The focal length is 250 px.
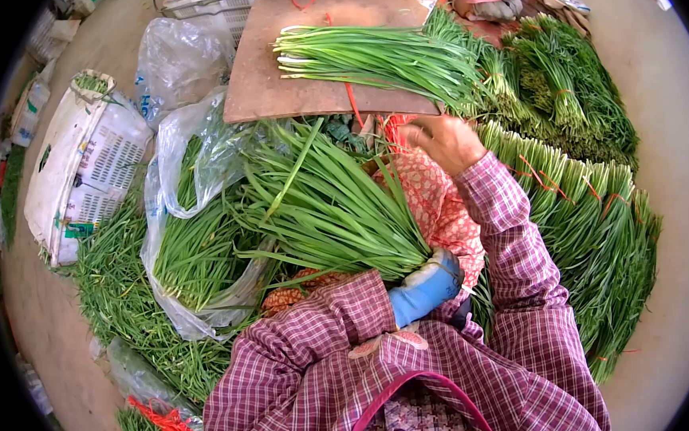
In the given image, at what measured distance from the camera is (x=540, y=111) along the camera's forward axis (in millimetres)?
678

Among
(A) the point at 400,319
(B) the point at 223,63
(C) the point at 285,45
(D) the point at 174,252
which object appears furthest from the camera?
(B) the point at 223,63

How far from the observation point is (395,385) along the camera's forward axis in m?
0.16

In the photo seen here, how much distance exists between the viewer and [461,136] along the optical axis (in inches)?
9.95

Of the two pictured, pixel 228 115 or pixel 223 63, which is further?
pixel 223 63

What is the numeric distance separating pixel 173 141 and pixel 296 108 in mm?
281

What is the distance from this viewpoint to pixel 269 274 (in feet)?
1.83

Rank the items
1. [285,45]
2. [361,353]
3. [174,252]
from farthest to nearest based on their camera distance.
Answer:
[174,252], [285,45], [361,353]

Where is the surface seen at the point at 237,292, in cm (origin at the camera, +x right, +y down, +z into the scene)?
(-25.0, 17.8, 50.9)

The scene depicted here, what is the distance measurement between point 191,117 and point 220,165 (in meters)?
0.13

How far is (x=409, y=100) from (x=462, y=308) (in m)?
0.42

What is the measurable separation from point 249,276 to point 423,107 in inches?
20.20

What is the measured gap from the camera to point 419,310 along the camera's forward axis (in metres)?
0.32

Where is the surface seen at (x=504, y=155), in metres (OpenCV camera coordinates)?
(0.522, -0.197, 0.658)

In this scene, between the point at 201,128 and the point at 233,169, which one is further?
the point at 233,169

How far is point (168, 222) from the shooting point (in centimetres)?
47.4

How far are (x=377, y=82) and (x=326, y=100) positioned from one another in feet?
0.34

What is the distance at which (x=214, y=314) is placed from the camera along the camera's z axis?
52.1 cm

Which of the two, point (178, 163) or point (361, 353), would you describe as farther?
point (178, 163)

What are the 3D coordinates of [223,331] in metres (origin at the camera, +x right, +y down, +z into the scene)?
(-0.343, 0.322, 0.569)

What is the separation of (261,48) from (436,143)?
1.371ft

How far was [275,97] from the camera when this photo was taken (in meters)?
0.39

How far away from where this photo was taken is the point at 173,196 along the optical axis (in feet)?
1.50
